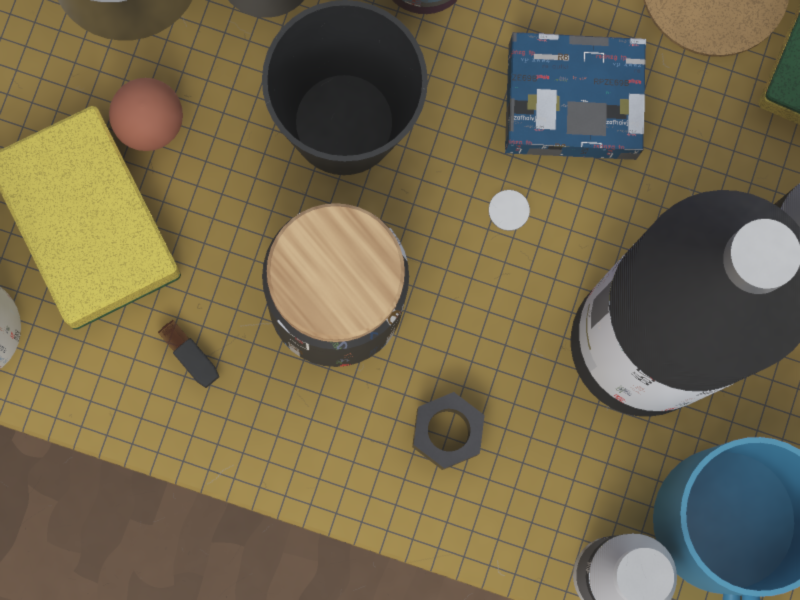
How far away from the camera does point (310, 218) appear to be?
97.6cm

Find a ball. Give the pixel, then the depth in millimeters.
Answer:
(145, 114), 1054 millimeters

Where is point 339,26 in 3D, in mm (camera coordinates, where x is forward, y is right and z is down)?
(1034, -34, -154)

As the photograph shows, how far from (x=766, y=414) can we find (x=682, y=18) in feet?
0.802

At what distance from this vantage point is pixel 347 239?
0.975 m

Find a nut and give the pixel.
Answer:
(459,409)

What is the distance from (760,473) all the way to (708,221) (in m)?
0.291

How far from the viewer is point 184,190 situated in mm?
1091

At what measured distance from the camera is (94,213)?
105.6 cm

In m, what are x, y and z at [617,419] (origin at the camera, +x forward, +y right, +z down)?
(1.080, 0.128, 0.070)

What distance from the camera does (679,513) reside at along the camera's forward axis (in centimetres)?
98.9

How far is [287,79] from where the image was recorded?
1.051 metres

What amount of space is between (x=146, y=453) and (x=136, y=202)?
0.479 ft

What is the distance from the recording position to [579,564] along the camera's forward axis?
1045 millimetres

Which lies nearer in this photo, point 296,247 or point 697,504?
point 296,247

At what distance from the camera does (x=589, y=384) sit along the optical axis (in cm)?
106.8

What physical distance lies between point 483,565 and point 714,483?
0.143 meters

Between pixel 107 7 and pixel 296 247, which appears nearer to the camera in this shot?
pixel 296 247

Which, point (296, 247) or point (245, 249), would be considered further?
point (245, 249)
